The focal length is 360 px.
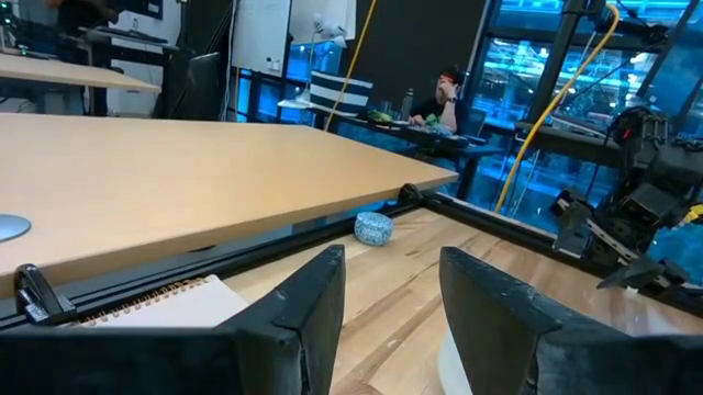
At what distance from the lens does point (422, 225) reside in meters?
0.738

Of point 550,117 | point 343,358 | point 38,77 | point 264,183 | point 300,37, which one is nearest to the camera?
point 343,358

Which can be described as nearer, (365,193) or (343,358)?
(343,358)

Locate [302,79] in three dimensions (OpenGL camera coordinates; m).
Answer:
(-0.506, 1.196, -3.486)

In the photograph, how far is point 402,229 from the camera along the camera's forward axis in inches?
27.10

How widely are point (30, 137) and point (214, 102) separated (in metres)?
0.920

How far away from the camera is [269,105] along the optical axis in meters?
3.664

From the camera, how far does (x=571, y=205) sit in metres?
0.526

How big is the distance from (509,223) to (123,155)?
83.2 cm

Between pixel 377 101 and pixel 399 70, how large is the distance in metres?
0.326

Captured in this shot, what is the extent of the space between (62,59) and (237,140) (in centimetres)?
256.1

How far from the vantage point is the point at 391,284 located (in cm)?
48.7

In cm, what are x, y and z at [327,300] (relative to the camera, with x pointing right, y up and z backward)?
(-0.5, -2.0, -7.3)

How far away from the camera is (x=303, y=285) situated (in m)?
0.077

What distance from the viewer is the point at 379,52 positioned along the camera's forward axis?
2947mm

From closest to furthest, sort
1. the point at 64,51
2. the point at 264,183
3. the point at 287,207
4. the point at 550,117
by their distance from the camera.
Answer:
the point at 287,207
the point at 264,183
the point at 550,117
the point at 64,51

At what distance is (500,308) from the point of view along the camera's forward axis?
0.069 metres

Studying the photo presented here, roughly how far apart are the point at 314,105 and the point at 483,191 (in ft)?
5.294

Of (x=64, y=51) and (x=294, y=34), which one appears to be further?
(x=294, y=34)

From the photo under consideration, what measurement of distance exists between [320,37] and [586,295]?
10.789ft

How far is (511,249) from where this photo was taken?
698 mm

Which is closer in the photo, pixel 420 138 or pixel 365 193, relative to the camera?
pixel 365 193

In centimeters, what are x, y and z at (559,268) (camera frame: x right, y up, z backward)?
(38.4, -12.5, -66.0)
